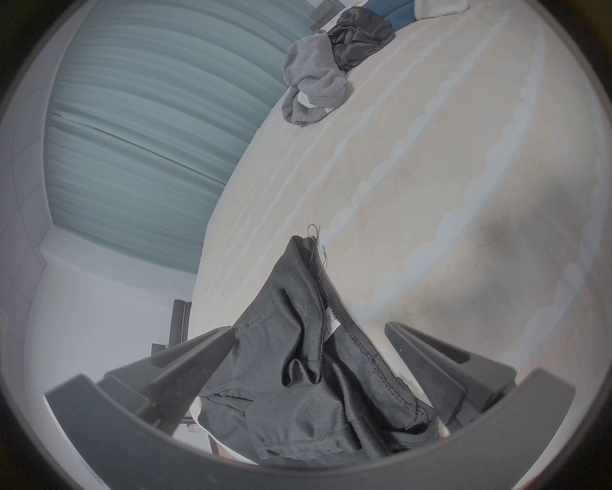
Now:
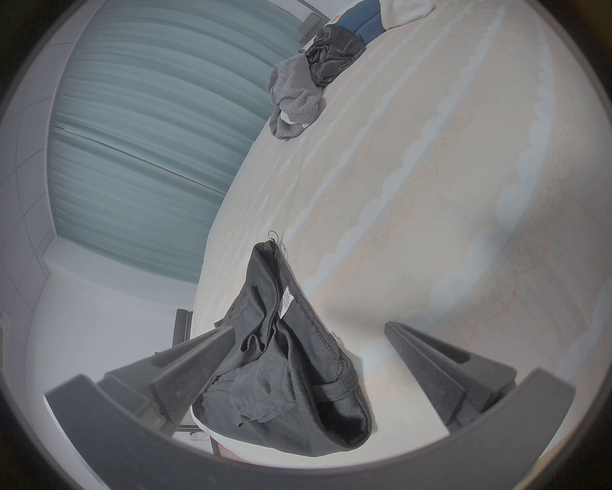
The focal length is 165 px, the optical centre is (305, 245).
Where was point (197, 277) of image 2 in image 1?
[195, 268]
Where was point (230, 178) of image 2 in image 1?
[231, 167]
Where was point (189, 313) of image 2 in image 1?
[187, 304]
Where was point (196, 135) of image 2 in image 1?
[197, 121]
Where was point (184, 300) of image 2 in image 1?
[181, 290]
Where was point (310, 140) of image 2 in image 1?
[342, 125]
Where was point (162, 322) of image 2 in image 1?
[159, 314]
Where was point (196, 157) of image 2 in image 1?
[196, 144]
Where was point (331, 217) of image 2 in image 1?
[391, 223]
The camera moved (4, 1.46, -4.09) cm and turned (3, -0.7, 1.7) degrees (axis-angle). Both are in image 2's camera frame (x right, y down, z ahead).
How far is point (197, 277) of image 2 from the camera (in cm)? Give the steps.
Same point in image 1: (195, 268)
Lens distortion: too large to triangulate
Depth ≈ 220.6 cm
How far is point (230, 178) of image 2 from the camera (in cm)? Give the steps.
Same point in image 1: (231, 167)
Lens distortion: too large to triangulate
Depth ≈ 142.5 cm
